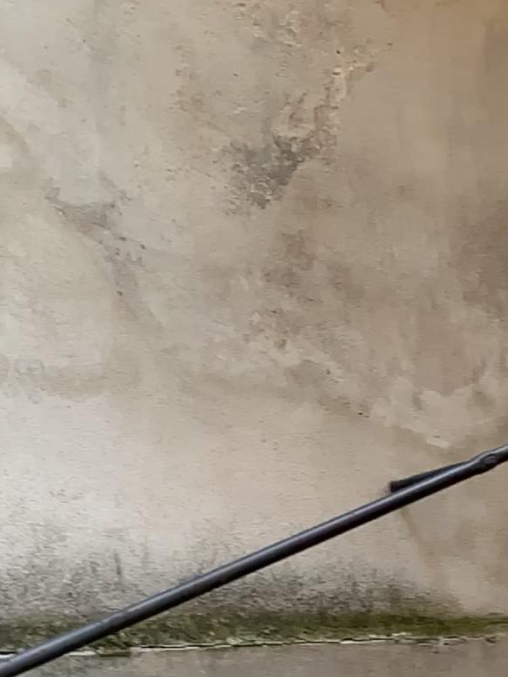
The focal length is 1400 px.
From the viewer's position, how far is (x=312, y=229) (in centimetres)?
265

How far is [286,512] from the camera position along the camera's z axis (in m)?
2.40

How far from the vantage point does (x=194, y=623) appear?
2177mm

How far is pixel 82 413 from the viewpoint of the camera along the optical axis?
2245 millimetres

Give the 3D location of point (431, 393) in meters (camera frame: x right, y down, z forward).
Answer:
(0.34, 0.11, 2.69)

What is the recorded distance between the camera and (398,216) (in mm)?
2792

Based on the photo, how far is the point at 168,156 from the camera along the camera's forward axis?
2.50 metres

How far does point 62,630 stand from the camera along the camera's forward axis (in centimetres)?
204

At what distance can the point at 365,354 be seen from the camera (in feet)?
8.64

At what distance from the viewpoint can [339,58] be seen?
9.20ft

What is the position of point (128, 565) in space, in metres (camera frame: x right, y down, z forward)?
(-0.20, 0.36, 2.19)
